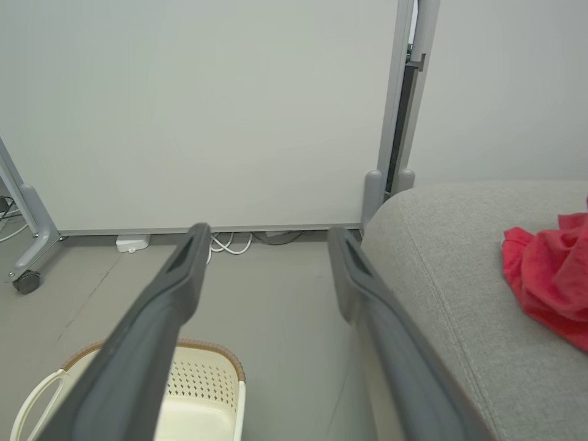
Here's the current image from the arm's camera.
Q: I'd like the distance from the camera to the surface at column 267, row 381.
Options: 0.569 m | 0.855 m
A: 0.569 m
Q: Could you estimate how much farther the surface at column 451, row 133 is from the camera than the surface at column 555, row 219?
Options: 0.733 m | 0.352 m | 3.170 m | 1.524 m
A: 0.352 m
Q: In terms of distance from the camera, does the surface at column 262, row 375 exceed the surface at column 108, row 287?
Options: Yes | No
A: No
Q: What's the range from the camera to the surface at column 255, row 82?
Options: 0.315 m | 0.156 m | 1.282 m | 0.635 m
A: 0.635 m
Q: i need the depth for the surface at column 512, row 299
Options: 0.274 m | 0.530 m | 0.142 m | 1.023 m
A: 0.274 m
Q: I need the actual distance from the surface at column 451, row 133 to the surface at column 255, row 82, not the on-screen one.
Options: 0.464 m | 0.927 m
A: 0.464 m
